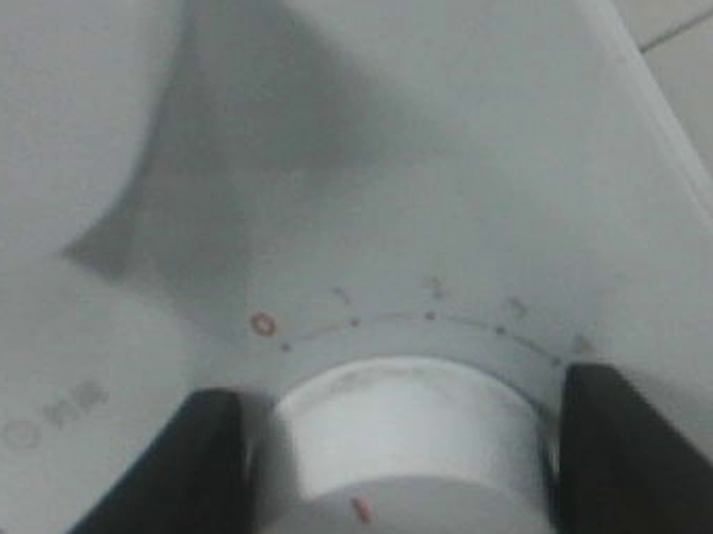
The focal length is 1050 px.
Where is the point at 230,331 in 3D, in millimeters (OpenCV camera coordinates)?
(-14, 7, 115)

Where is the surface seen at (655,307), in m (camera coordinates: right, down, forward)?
(0.033, 0.004, 0.117)

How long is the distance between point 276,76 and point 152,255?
2.4 centimetres

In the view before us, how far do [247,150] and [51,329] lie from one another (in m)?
0.03

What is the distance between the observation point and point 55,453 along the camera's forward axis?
0.407 ft

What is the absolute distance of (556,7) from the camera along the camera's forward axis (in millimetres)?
96

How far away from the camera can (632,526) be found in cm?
9.4

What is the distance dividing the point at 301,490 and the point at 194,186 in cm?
3.3

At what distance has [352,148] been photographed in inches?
4.05

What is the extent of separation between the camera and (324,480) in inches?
4.28

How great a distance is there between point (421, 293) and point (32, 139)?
0.149ft

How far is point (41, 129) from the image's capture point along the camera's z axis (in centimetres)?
8.4

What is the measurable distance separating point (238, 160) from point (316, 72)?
12 mm

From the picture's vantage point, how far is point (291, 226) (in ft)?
0.35

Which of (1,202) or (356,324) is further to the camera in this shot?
(356,324)

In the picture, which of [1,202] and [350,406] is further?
[350,406]

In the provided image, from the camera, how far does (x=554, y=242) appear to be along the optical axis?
0.363 ft

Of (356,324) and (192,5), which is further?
(356,324)

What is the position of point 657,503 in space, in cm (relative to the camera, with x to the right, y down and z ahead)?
(2.5, 2.0, 9.0)

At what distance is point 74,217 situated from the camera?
0.09m
